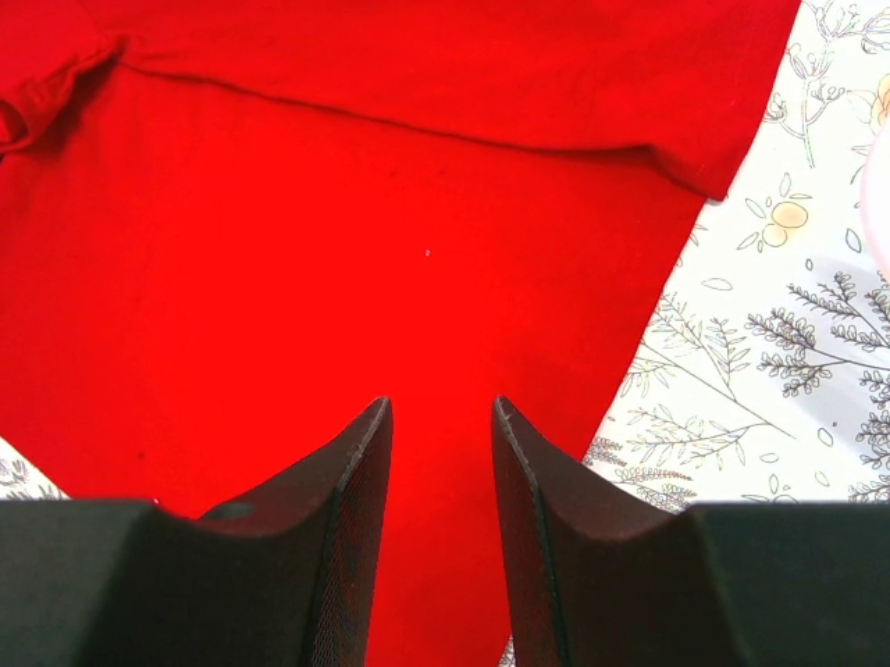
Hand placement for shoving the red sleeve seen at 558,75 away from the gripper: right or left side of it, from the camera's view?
Left.
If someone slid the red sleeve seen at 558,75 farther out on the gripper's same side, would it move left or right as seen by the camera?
Right.
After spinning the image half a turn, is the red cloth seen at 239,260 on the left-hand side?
No.
